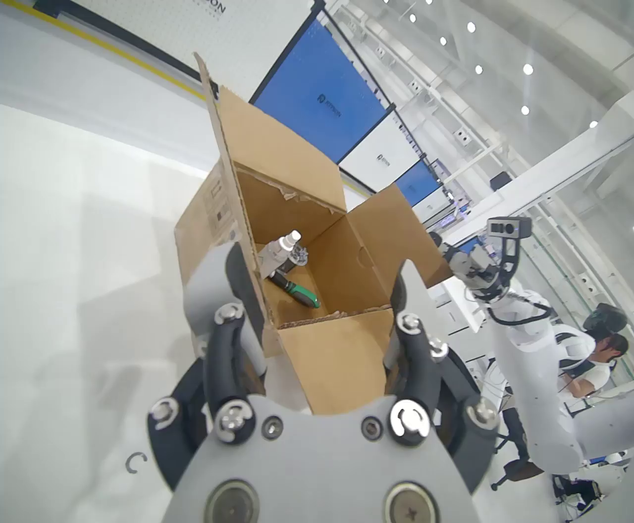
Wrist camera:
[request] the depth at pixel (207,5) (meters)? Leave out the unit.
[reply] 1.51
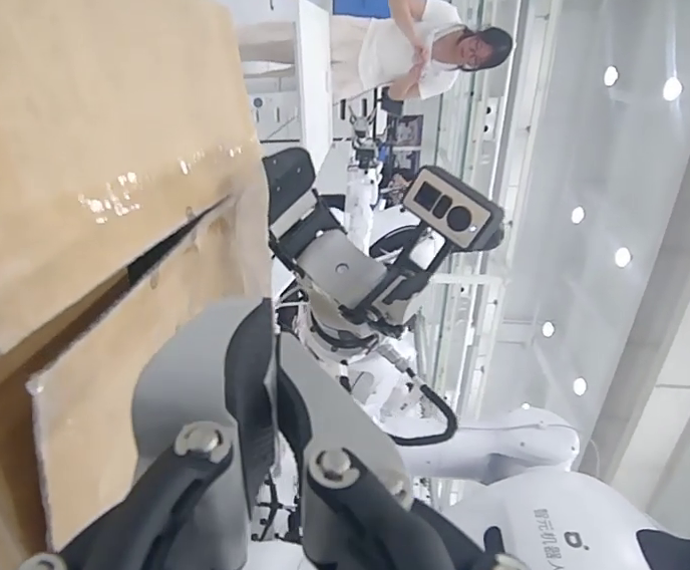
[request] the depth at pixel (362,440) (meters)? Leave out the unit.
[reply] 0.10
